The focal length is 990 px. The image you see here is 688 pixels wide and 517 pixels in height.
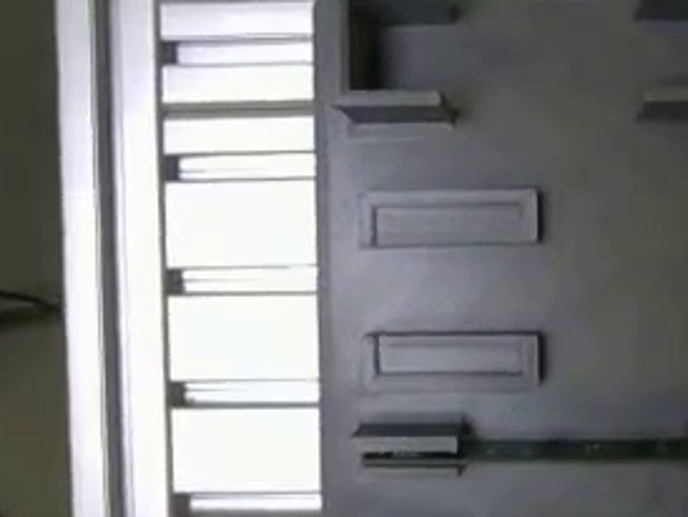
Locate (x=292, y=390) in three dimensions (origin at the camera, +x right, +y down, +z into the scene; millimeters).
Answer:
(-17, 46, 352)

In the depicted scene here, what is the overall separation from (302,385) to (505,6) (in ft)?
0.483

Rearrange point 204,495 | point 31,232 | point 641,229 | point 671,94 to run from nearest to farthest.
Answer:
point 671,94
point 641,229
point 204,495
point 31,232

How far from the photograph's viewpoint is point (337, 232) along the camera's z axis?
33.9 cm

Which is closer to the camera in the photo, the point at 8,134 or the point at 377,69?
the point at 377,69

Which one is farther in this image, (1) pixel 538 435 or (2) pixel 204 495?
(2) pixel 204 495

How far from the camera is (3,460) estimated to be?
4.159ft

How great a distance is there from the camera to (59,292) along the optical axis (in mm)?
1233

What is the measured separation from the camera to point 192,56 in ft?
1.182

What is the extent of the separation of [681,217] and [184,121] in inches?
6.86

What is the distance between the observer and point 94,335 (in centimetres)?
36.3

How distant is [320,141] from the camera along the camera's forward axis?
1.124 feet

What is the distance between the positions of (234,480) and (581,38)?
0.194 metres

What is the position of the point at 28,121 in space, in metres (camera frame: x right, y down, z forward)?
(-0.361, -0.159, 1.231)

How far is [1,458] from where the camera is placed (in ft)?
4.161

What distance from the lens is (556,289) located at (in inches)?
12.70

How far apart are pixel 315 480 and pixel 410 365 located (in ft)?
0.190

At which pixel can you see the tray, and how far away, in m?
(634, 254), 0.317 m
